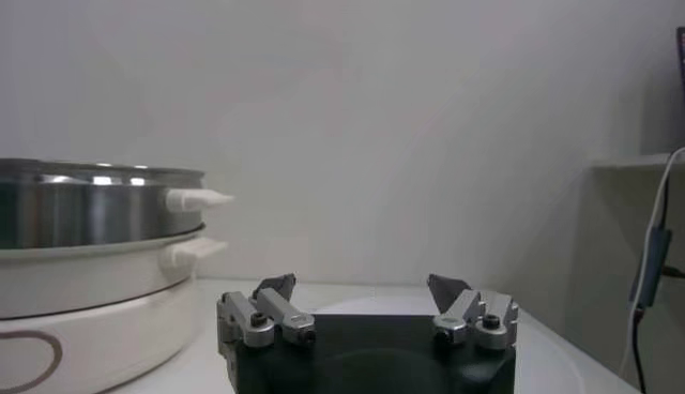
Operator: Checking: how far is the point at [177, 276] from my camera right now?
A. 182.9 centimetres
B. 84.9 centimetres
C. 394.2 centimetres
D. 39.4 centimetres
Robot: D
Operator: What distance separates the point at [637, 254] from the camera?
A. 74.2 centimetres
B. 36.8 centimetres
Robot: A
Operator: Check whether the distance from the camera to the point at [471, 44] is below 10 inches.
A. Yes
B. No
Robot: B
